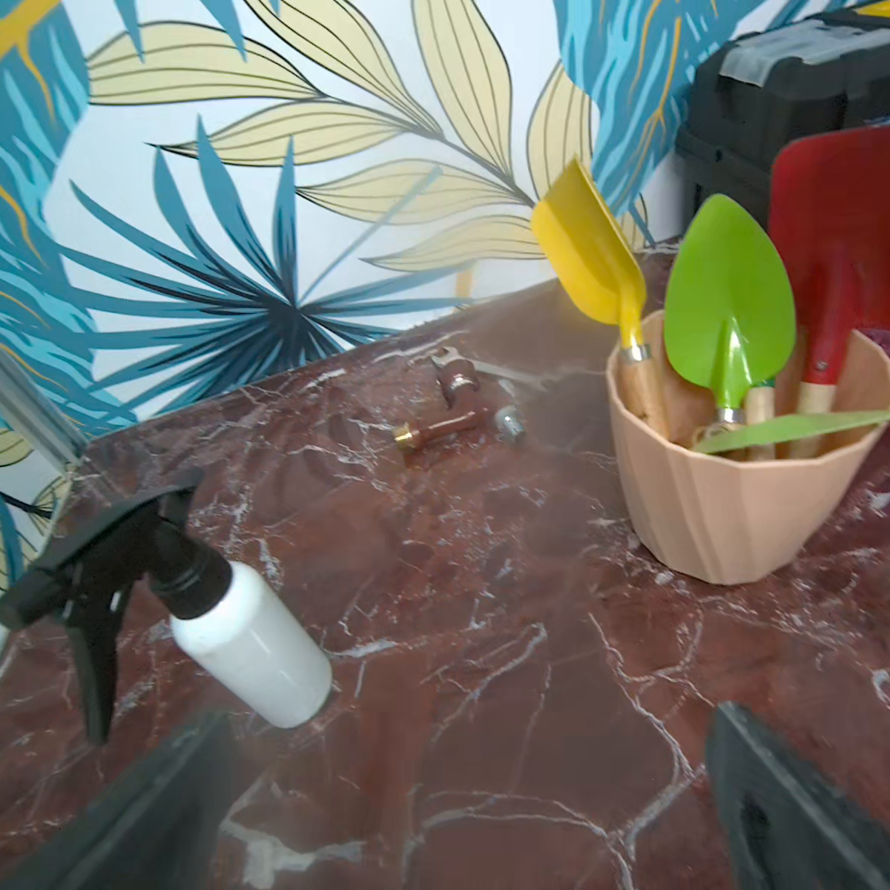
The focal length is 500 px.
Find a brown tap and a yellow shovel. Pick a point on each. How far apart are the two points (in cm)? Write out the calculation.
Brown tap: at (469, 406), depth ≈ 45.4 cm
Yellow shovel: at (578, 233), depth ≈ 29.3 cm
Offset across the image ≈ 10.5 cm
Depth offset = 45.4 - 29.3 = 16.1 cm
Straight-line distance = √(offset across the image² + depth offset²) = √(10.5² + 16.1²) = 19.2 cm
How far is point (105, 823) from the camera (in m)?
0.065
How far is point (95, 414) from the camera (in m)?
0.608
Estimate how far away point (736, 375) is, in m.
0.301
